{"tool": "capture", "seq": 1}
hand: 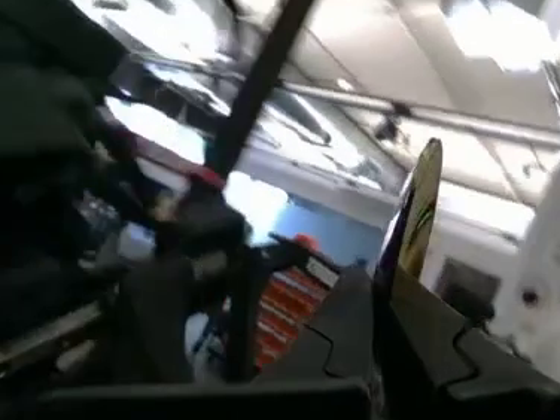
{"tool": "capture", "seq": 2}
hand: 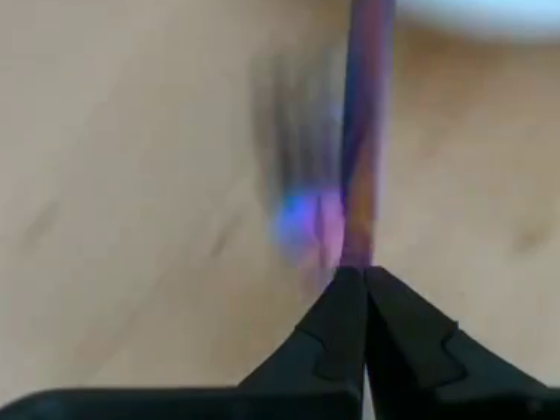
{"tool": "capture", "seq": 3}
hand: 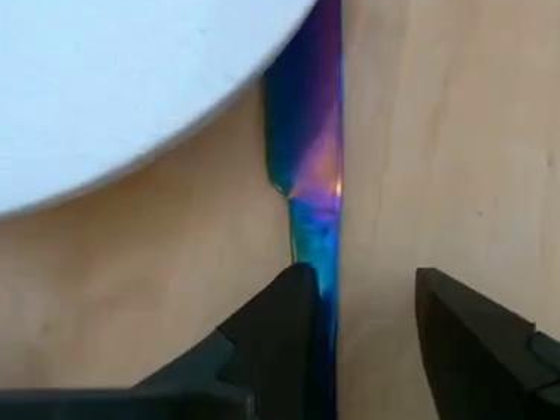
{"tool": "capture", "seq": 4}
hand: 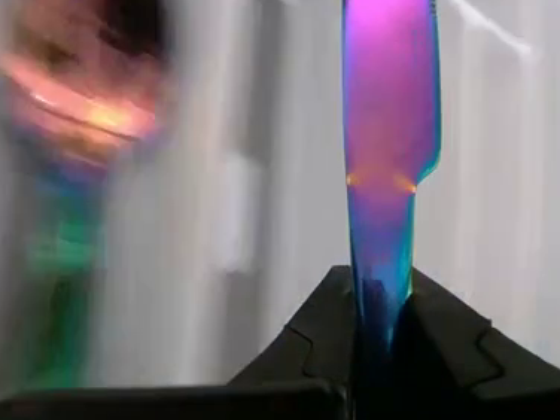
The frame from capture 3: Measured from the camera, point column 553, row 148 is 0.10 metres away.
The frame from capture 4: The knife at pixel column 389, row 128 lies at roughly 0.07 metres from the camera.
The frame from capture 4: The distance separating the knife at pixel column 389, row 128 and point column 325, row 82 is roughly 0.14 metres.
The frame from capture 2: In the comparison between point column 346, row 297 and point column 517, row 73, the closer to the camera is point column 346, row 297.
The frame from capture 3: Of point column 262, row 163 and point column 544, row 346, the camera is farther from point column 262, row 163.
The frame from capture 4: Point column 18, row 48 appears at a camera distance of 0.14 metres.
